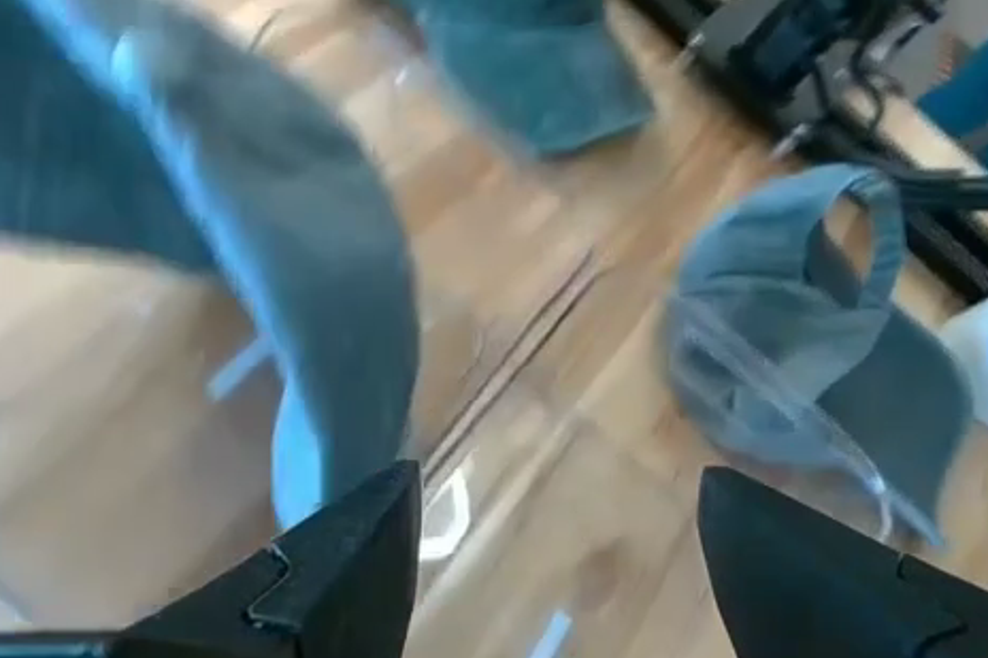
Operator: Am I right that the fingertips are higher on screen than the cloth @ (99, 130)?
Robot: No.
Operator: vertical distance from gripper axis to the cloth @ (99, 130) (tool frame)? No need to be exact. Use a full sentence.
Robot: In tool coordinates, the vertical delta from the gripper's pointing axis to the cloth @ (99, 130) is 6 cm up.
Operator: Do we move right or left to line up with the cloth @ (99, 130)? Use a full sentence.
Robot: Compared with the jaws, the cloth @ (99, 130) is off to the left.
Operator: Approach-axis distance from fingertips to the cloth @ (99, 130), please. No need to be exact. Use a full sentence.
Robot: The cloth @ (99, 130) lies ahead of the gripper tips, along the gripper axis, by 14 cm.
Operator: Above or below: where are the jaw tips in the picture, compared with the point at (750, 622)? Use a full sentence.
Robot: In the picture, the jaw tips are above the point at (750, 622).
